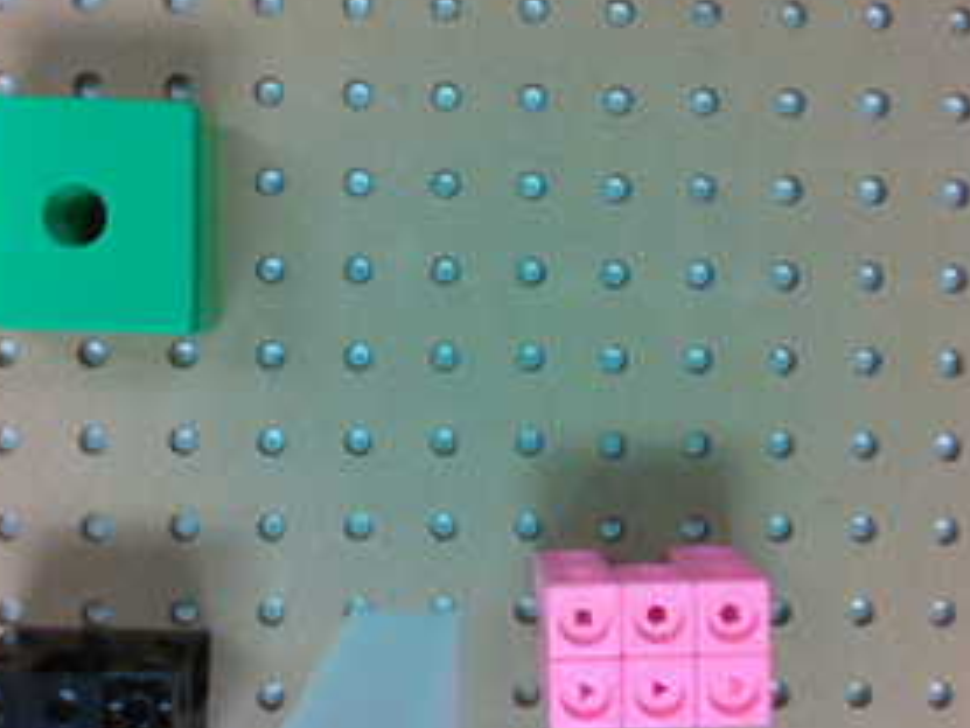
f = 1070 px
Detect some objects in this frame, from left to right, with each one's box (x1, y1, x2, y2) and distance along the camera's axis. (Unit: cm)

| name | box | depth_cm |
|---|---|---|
| pink plastic block | [536, 550, 620, 662] | 28.2 |
| pink plastic block | [613, 564, 697, 654] | 28.3 |
| pink plastic block | [669, 546, 770, 654] | 28.6 |
| pink plastic block | [693, 654, 770, 728] | 28.8 |

